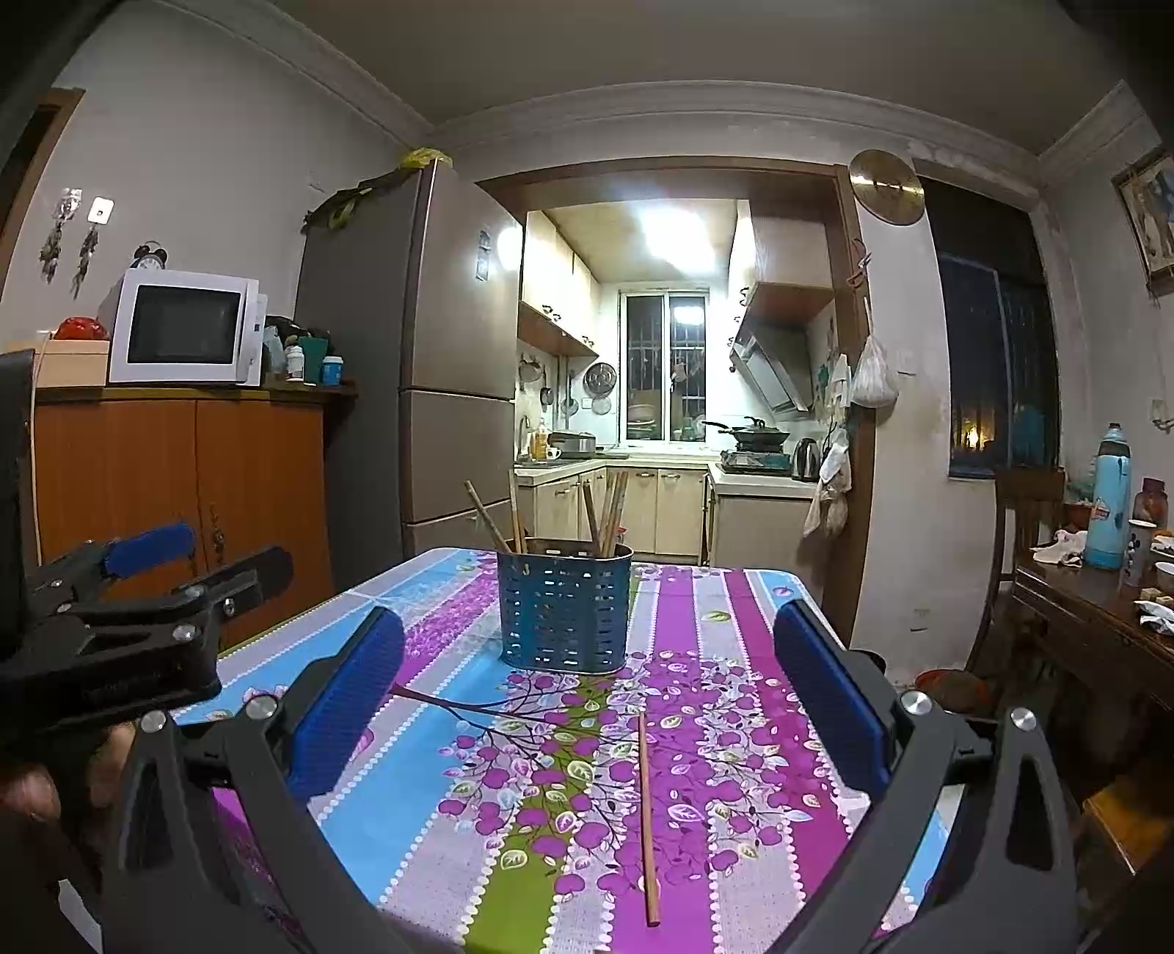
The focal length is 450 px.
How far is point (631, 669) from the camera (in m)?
0.488
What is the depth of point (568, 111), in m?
1.473
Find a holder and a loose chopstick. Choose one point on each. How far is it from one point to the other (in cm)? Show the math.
Holder: at (563, 611), depth ≈ 47.0 cm
Loose chopstick: at (646, 815), depth ≈ 26.4 cm
Offset in the image plane ≈ 12.8 cm
Depth offset = 47.0 - 26.4 = 20.6 cm
Straight-line distance = √(offset in the image plane² + depth offset²) = √(12.8² + 20.6²) = 24.3 cm
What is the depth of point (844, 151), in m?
1.247
